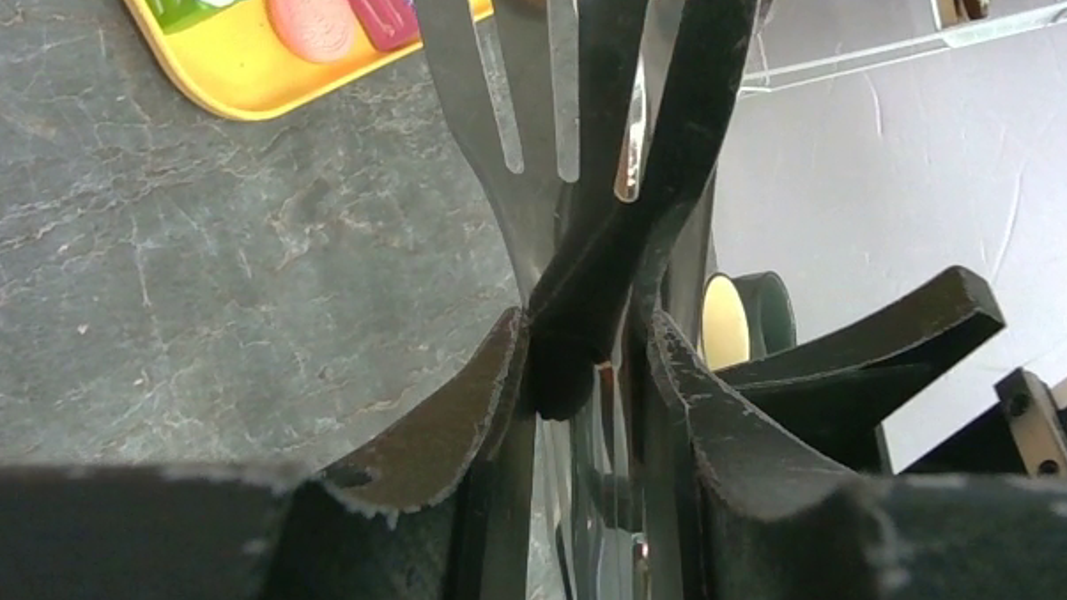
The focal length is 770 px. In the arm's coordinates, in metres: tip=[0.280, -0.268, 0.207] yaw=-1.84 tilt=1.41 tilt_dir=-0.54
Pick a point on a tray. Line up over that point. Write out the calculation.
Tray: pixel (236, 71)
Going straight down, the gripper lands at: (67, 408)
Offset right in the picture ≈ 0.027 m
Offset up in the picture ≈ 0.139 m
Picture right, in the arm's axes = (cos(yaw), sin(yaw)) = (cos(-1.84), sin(-1.84)) = (-0.266, -0.964)
Picture up, in the arm's axes = (-sin(yaw), cos(yaw)) = (0.964, -0.266)
Move = offset right × picture right + offset up × picture up = 0.027 × (-0.266, -0.964) + 0.139 × (0.964, -0.266) = (0.127, -0.063) m
Goal = tip + move = (0.280, -0.268) + (0.127, -0.063) = (0.407, -0.331) m
Distance to move = √(0.127² + (-0.063)²) = 0.142 m
Lined up to begin with (within 0.02 m)? 0.142 ≥ 0.02, so no
